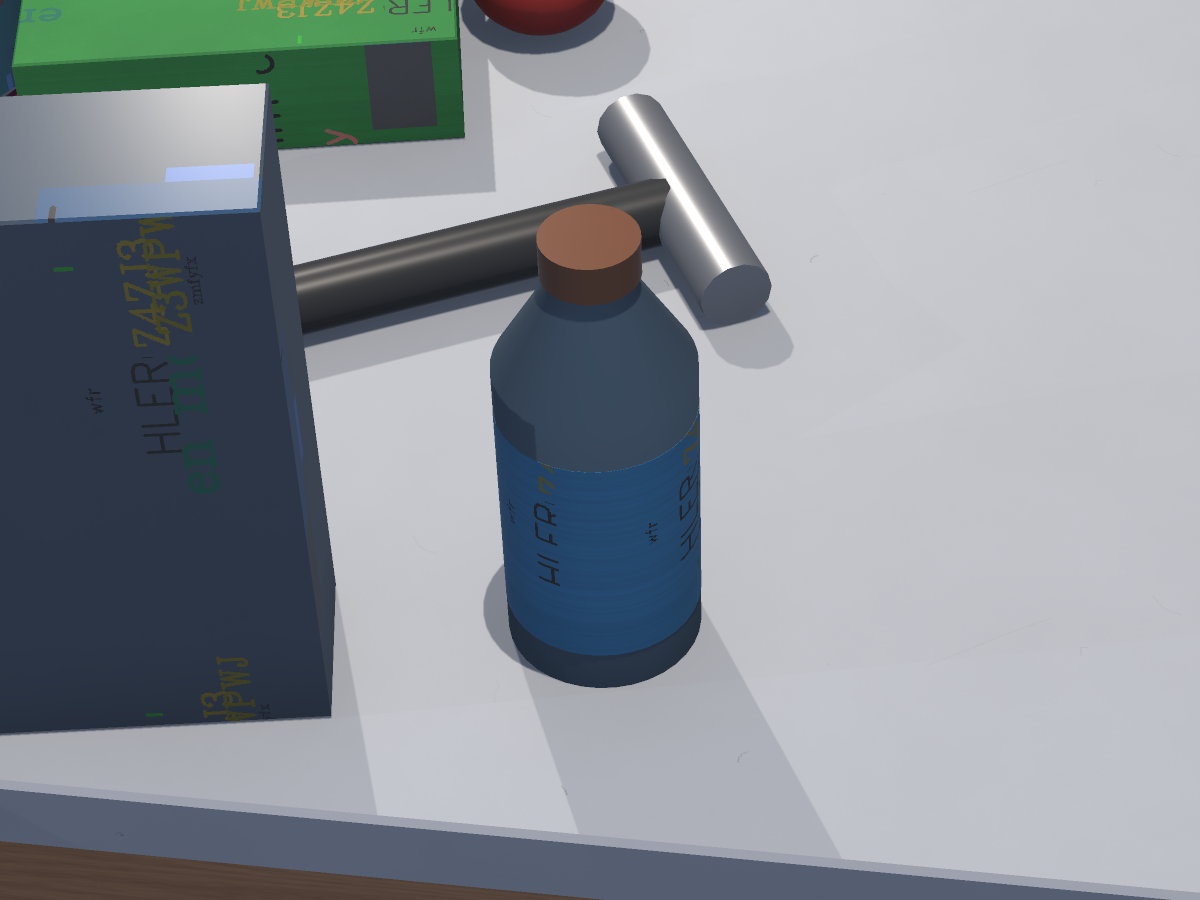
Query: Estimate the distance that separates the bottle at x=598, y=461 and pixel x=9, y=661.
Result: about 0.192 metres
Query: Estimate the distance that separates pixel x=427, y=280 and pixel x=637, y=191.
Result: about 0.085 metres
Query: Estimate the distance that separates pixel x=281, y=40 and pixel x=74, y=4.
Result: about 0.087 metres
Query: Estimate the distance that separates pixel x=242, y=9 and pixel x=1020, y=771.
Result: about 0.439 metres
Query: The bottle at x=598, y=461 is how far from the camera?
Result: about 0.833 metres
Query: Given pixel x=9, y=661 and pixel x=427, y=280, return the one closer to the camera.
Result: pixel x=9, y=661
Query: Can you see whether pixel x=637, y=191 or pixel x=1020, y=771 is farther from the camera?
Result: pixel x=637, y=191
